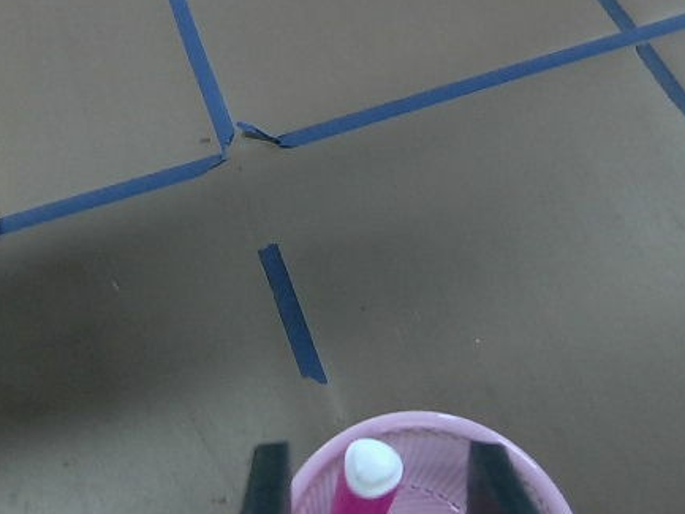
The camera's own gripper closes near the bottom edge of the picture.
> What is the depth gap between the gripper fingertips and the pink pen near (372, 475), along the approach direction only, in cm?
0.6 centimetres
